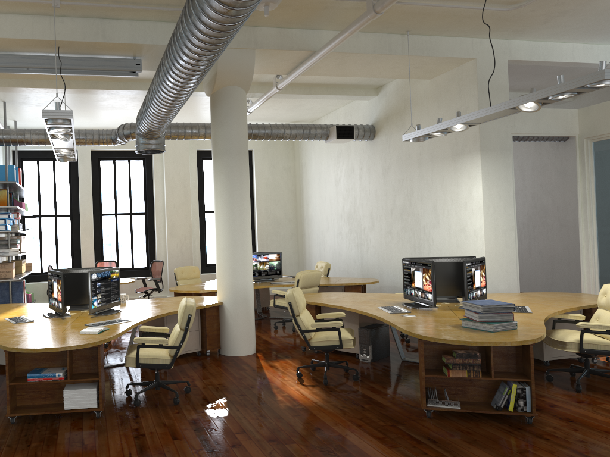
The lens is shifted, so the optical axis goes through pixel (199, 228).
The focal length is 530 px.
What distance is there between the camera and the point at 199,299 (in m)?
7.65

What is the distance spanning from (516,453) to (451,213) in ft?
17.2

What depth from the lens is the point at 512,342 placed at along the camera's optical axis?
418 cm

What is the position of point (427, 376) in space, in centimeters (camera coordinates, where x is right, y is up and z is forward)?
(199, -129, 461)

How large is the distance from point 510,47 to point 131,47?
5.66 meters

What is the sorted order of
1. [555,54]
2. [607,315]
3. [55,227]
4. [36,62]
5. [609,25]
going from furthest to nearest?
[55,227] → [555,54] → [609,25] → [36,62] → [607,315]

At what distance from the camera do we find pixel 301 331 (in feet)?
19.0

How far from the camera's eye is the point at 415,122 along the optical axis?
9.25 metres

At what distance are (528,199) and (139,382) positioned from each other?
11077 mm

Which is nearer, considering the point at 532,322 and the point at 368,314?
the point at 532,322

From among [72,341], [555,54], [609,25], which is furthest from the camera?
[555,54]

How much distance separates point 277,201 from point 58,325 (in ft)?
31.3

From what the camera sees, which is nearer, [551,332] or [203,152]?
[551,332]

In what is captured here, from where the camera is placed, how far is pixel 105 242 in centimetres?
2011

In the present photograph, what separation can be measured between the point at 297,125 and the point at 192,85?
477 centimetres

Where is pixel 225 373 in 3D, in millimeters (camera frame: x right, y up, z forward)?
(312, -1742, 6344)

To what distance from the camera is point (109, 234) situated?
20.2 meters

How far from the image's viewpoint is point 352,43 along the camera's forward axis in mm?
7369

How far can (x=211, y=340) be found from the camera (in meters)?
7.29

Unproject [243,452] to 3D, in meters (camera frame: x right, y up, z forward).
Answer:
(0.34, -1.71, 4.03)

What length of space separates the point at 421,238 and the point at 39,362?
6.88m

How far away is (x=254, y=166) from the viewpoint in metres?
14.3

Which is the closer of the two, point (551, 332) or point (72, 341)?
point (72, 341)
